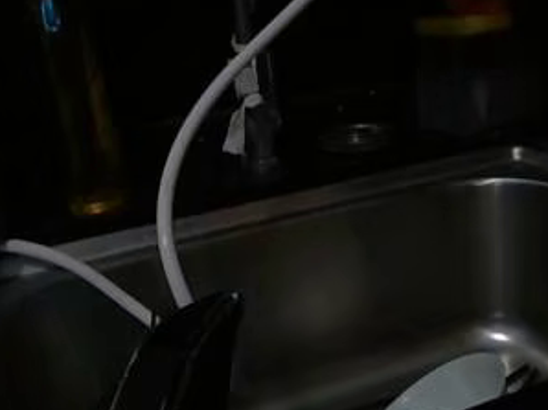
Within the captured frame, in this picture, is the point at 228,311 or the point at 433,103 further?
the point at 433,103

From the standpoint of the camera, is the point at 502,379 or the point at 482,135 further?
the point at 482,135

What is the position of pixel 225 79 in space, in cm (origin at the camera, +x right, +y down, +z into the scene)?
(-3.6, -9.5, 57.7)

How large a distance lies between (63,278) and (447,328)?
37.5 cm

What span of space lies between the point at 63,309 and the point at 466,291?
38.3 cm

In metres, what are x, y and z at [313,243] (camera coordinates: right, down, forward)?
(0.038, 0.036, 0.698)

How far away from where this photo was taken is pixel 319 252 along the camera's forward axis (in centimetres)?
70.2

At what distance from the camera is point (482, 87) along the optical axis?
753mm

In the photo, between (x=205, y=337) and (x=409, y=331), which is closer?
(x=205, y=337)

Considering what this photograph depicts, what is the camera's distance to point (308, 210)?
70.0 centimetres

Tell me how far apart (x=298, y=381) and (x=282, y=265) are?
4.68 inches

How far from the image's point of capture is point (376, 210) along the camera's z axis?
2.322 ft

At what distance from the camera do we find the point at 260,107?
683 mm

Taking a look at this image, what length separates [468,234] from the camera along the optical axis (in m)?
0.725

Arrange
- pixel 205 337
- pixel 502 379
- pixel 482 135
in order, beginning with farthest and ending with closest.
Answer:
1. pixel 482 135
2. pixel 502 379
3. pixel 205 337

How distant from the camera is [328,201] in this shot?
0.707 m

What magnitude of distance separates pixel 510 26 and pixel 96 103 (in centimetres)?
41.2

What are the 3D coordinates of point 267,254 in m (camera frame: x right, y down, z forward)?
(-0.005, 0.045, 0.689)

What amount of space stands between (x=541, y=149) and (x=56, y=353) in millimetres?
480

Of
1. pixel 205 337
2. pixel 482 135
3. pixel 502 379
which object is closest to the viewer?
pixel 205 337

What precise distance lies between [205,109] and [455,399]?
13.01 inches

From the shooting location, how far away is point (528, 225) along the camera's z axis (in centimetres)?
69.5

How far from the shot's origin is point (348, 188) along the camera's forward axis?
71.5cm
